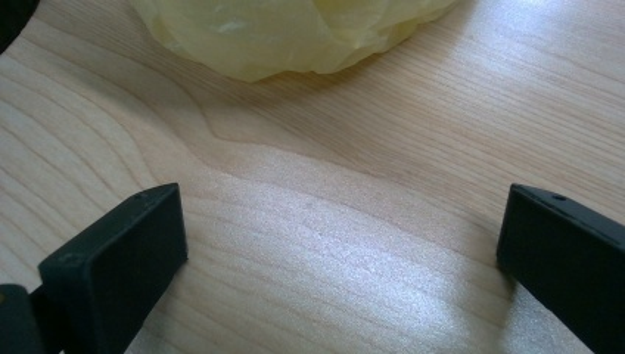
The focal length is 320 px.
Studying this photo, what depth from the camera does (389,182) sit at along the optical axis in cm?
10.7

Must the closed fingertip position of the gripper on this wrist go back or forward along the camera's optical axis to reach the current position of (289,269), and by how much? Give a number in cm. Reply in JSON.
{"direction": "back", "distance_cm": 1.8}

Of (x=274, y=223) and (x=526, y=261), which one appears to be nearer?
(x=526, y=261)

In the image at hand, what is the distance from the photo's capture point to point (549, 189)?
0.11 m

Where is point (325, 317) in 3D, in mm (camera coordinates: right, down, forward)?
(4, 39, 89)

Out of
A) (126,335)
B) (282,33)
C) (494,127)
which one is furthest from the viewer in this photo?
(494,127)

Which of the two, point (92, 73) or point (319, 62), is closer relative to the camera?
point (319, 62)

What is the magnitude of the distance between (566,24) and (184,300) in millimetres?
187

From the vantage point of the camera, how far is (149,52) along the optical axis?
135 mm

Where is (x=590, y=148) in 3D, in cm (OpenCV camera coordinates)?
(9.9, -1.0, 11.3)

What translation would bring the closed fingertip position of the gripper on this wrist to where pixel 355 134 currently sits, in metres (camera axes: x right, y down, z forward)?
(0.007, -0.021, 0.003)

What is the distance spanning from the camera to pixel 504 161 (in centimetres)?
11.0

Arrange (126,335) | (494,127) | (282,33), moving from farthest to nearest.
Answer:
(494,127), (282,33), (126,335)

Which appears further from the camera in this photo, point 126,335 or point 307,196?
point 307,196

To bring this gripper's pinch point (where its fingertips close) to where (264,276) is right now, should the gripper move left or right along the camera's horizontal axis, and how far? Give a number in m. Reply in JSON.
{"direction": "left", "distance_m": 0.023}

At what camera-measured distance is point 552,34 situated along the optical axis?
0.14 metres

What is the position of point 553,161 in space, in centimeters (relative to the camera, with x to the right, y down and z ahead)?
(8.4, -0.5, 11.0)

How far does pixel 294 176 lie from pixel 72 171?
0.08m

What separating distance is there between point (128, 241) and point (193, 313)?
0.04 m

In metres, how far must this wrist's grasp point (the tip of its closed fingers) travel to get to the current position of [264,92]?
0.05

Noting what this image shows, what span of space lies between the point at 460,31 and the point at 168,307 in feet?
0.50

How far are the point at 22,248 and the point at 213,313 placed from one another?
0.06m

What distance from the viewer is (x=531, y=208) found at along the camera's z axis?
0.239 ft

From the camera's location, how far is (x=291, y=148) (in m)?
0.11

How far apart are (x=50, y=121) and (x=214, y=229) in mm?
79

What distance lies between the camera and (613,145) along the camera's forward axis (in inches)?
4.45

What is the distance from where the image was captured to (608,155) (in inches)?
4.38
